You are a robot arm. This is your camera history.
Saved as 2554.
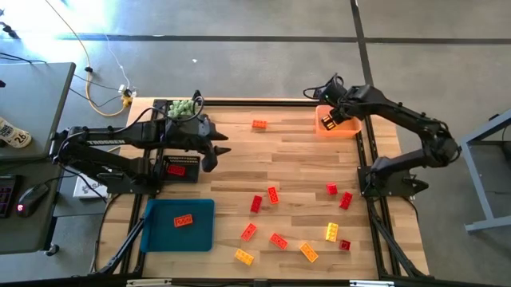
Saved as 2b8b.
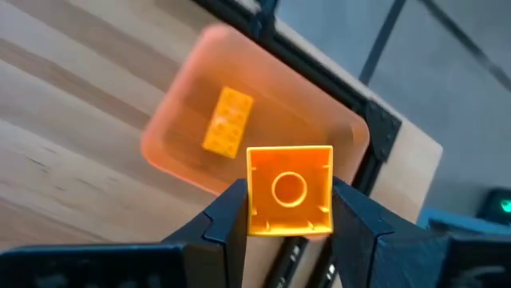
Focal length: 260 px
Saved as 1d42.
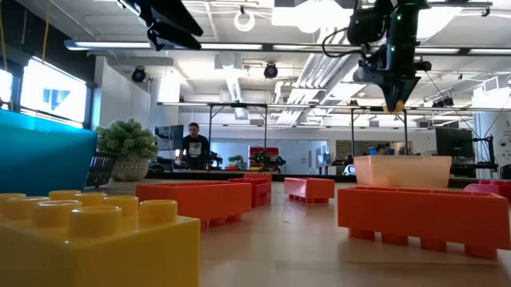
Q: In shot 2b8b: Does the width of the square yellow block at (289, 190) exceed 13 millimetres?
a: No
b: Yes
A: b
